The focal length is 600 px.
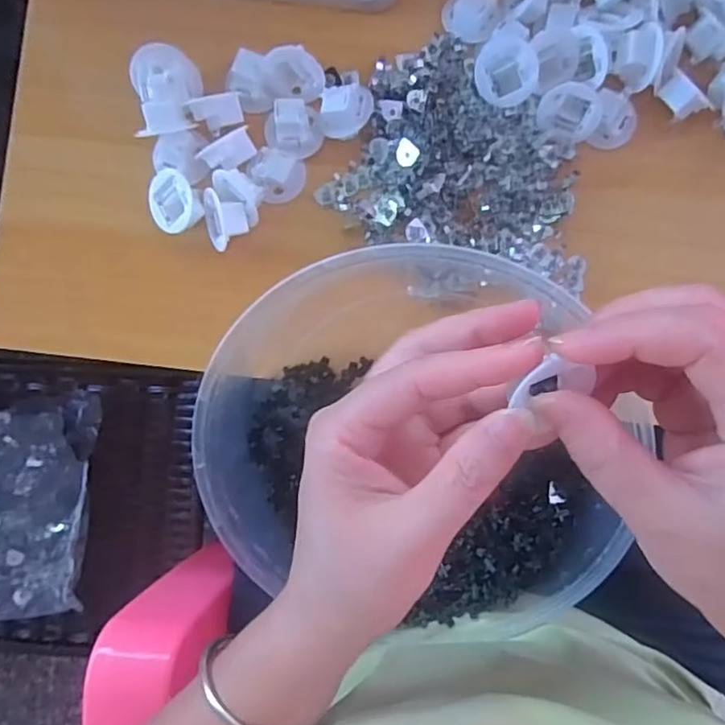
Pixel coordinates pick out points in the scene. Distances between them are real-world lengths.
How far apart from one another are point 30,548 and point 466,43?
0.484 m

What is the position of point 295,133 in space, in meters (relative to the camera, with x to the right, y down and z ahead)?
(-0.035, -0.126, 0.338)

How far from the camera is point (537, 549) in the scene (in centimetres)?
33.3

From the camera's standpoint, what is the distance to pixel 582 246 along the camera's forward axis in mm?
328

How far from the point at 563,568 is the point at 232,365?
0.216m

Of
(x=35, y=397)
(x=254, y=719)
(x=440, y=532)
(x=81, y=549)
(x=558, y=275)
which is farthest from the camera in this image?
(x=35, y=397)

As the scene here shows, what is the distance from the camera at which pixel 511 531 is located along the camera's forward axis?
0.336 meters

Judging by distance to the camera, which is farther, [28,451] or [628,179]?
[28,451]

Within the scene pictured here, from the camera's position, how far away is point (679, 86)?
316mm

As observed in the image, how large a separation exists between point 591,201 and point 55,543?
472mm

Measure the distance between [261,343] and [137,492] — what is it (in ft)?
0.893

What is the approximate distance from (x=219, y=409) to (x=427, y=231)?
0.147 m

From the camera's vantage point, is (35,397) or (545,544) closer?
(545,544)

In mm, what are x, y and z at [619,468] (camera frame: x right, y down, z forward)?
(79, 33, 178)

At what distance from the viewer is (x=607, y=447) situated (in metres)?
0.178

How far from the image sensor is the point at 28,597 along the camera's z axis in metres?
0.494

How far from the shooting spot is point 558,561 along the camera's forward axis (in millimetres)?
331

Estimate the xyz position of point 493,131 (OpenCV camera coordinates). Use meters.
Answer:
(0.075, -0.129, 0.338)

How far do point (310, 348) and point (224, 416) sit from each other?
58mm

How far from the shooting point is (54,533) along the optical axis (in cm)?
49.7

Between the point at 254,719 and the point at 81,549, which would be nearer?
the point at 254,719

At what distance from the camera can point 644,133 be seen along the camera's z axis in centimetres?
33.1

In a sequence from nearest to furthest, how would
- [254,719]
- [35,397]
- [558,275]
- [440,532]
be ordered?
[440,532], [254,719], [558,275], [35,397]
